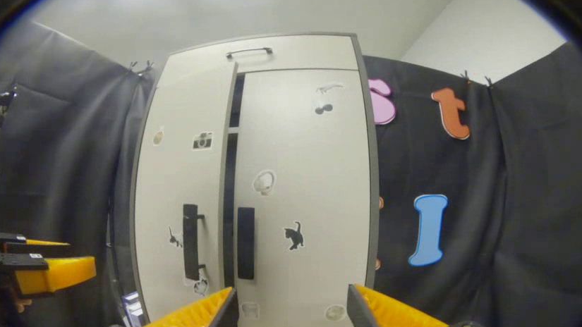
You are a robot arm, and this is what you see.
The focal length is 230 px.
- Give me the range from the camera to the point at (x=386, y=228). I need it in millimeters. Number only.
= 717
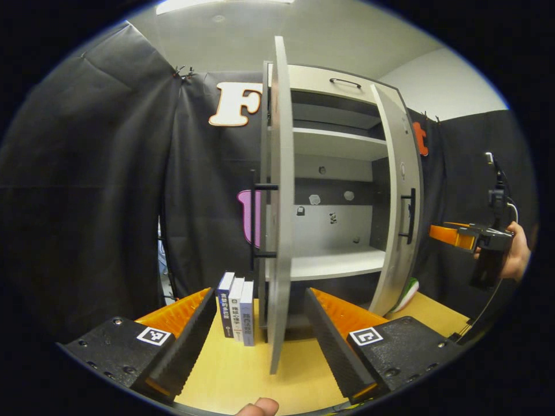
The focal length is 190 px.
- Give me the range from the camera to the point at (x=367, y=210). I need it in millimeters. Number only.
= 750
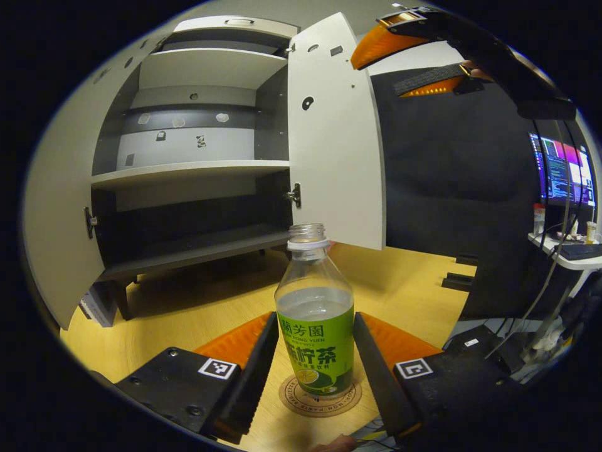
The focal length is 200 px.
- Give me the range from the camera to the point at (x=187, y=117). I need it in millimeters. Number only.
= 503
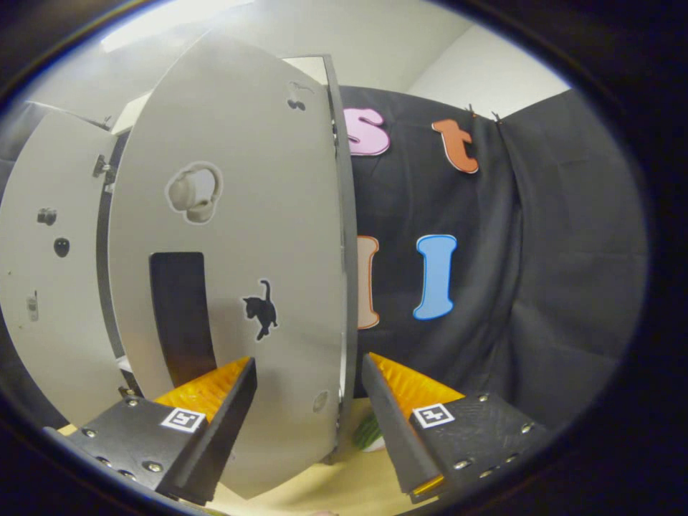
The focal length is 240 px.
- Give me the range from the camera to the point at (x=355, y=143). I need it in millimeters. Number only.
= 647
